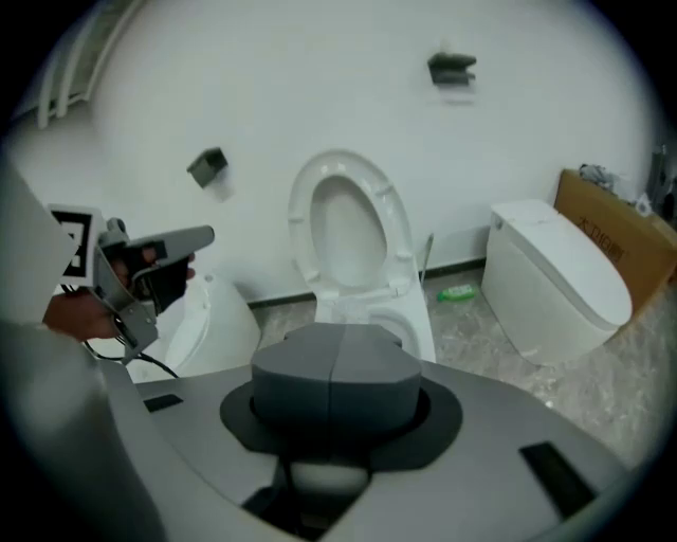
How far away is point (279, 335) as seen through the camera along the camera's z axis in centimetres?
94.8

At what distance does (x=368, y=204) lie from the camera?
0.432m

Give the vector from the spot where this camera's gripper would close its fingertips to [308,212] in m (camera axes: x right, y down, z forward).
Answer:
(-0.084, -0.223, 0.319)

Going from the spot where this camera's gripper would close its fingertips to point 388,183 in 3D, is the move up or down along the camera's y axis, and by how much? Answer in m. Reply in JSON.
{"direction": "up", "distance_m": 0.282}

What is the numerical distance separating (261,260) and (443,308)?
111.8cm

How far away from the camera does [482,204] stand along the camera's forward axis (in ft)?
2.140

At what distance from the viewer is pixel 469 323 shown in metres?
0.694

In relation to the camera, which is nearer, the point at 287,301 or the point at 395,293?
the point at 395,293

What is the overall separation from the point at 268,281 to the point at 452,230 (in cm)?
117.6

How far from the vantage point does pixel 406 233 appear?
0.420 m

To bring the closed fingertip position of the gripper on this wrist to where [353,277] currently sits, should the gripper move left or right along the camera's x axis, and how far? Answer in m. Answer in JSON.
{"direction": "right", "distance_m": 0.049}

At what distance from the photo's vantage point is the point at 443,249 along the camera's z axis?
2.725 feet

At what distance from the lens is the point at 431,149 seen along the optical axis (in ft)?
1.767

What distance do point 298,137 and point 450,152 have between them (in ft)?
2.193

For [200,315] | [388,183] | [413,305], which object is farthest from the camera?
[200,315]

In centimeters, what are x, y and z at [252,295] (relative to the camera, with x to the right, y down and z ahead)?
(-68.1, 17.6, 112.7)

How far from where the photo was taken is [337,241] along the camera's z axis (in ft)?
1.680

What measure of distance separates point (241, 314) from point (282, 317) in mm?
280

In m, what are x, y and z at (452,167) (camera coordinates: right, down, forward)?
(0.515, -0.488, 0.572)

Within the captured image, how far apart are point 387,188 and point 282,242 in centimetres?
65.8

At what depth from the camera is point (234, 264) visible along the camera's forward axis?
95.8 cm

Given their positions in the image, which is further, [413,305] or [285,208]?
[285,208]

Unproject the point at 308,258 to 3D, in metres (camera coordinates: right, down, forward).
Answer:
(-0.102, -0.044, 0.493)

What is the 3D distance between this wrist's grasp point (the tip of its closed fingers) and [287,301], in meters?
1.090

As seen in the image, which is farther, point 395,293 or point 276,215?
point 276,215

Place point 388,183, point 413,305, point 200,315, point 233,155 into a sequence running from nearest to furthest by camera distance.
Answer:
point 388,183 → point 413,305 → point 233,155 → point 200,315

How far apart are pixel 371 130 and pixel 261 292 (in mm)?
1171
